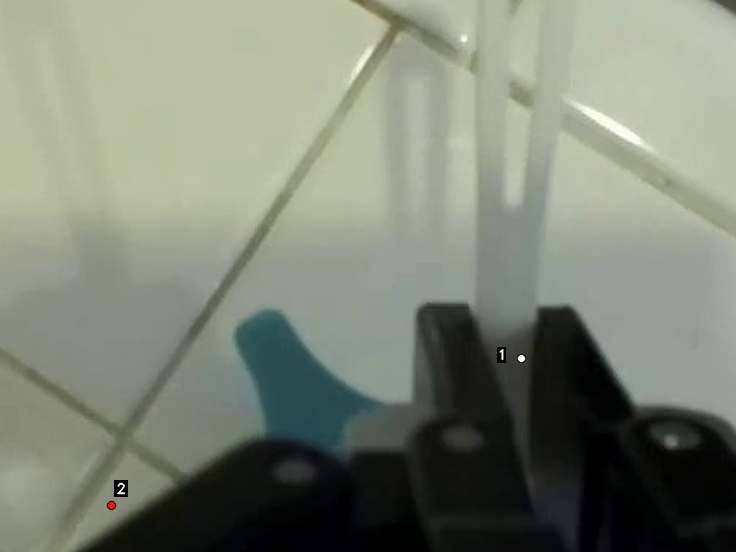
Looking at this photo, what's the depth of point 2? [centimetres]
24.4 cm.

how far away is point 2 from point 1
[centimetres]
11.1 cm.

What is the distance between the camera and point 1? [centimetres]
17.0 cm.

